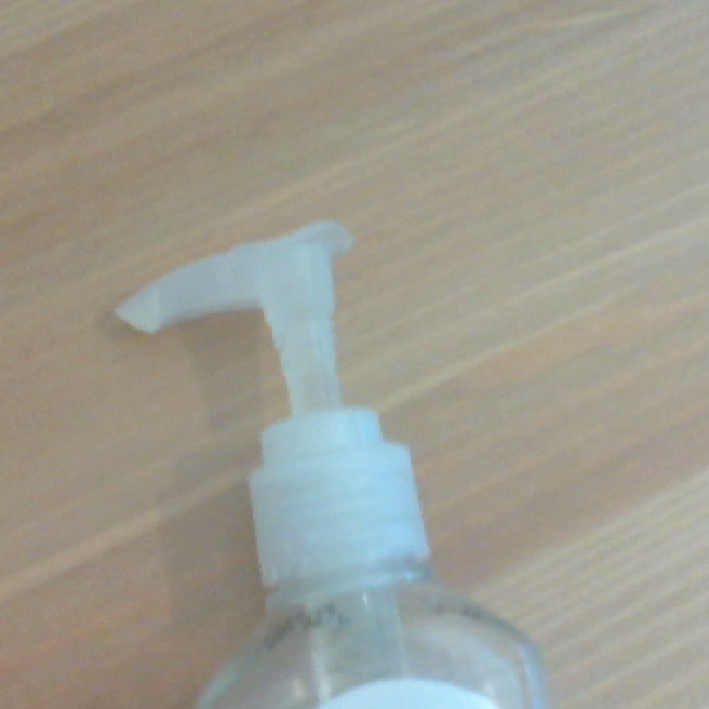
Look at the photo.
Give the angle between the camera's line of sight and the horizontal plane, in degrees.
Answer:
73
